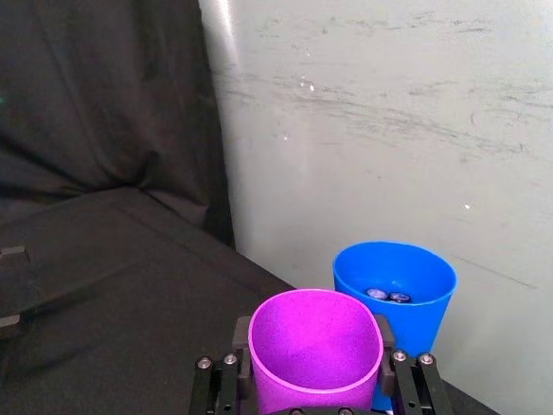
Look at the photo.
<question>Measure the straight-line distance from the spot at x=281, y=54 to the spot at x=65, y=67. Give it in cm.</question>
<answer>Roughly 38.9 cm.</answer>
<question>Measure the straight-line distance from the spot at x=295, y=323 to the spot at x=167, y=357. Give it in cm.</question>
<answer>Roughly 26.6 cm.</answer>
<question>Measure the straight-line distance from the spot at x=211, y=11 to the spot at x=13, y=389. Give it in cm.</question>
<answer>Roughly 81.7 cm.</answer>
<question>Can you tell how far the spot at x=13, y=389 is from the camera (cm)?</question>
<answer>35.7 cm or so.</answer>
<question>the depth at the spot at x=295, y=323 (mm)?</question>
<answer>The camera is 167 mm from the spot at x=295, y=323.</answer>
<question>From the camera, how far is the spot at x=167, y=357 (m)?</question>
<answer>Around 0.381 m.</answer>
